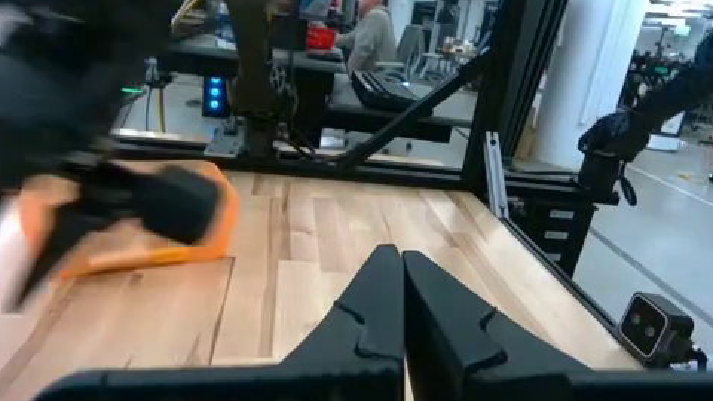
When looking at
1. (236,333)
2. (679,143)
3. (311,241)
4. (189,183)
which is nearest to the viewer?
(189,183)

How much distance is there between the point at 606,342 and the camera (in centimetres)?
44.1

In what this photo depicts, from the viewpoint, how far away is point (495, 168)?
749 millimetres

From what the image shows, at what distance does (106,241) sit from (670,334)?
53.5cm

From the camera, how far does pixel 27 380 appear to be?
0.30m

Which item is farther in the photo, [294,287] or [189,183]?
[294,287]

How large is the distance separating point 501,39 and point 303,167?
0.36m

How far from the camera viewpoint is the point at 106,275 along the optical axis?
426mm

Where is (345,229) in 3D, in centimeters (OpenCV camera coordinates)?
(-1.4, 3.4, 58.5)

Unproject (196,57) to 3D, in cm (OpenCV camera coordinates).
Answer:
(-32.7, -29.4, 97.7)

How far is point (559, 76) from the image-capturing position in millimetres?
3563

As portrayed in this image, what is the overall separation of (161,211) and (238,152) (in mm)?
500

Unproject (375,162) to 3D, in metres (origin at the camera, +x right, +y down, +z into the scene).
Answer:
(0.031, -0.064, 0.800)

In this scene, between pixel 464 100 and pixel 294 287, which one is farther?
pixel 464 100

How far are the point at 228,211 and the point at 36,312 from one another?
0.570ft

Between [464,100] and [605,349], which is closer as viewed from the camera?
[605,349]

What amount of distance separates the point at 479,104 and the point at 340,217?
0.32m

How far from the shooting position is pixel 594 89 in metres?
3.50

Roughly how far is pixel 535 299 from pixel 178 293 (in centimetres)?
34.5

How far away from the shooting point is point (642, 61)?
4.00 m

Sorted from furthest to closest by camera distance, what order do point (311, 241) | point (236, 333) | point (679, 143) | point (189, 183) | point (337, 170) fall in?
point (679, 143) → point (337, 170) → point (311, 241) → point (236, 333) → point (189, 183)

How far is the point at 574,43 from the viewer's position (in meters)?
3.48

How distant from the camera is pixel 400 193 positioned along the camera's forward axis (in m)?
0.73
